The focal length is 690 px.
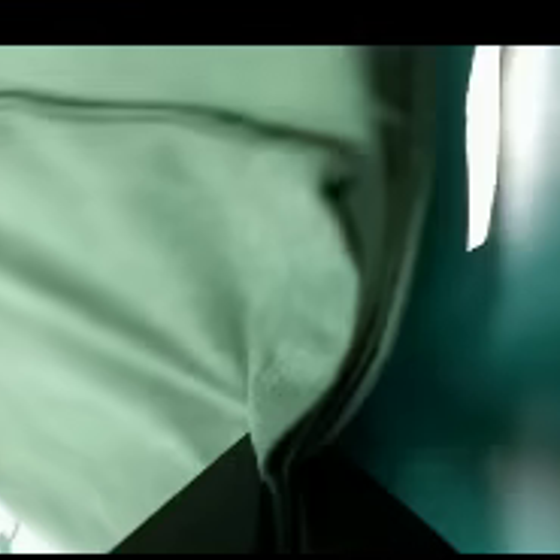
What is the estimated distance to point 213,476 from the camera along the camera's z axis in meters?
0.129

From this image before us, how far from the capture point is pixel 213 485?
0.409 ft

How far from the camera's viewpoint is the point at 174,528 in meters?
0.108

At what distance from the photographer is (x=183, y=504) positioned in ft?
0.386
